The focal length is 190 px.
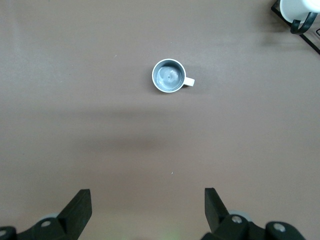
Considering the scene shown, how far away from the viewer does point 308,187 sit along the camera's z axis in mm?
606

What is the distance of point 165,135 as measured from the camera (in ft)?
1.97

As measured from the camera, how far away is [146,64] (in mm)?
564

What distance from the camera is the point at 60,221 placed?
11.2 cm

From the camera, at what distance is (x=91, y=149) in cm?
62.3

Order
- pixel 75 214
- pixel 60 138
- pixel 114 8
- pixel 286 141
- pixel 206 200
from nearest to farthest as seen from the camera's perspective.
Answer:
pixel 75 214 < pixel 206 200 < pixel 114 8 < pixel 286 141 < pixel 60 138

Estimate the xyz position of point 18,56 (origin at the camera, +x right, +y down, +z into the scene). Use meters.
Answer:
(-0.432, -0.195, 0.579)

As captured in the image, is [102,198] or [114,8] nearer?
[114,8]

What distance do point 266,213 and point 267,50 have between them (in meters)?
0.51

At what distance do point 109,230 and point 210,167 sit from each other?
42.0 cm

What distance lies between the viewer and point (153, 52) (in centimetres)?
55.7

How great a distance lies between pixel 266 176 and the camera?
60.7 cm

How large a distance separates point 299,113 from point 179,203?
463 millimetres

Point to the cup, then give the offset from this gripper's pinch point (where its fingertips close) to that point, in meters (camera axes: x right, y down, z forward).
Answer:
(170, 76), offset (0.037, -0.186, 0.391)

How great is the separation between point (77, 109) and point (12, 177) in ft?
1.13

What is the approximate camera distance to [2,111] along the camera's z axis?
61.5 centimetres

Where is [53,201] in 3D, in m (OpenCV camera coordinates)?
(-0.376, 0.282, 0.667)

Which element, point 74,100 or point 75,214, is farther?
point 74,100
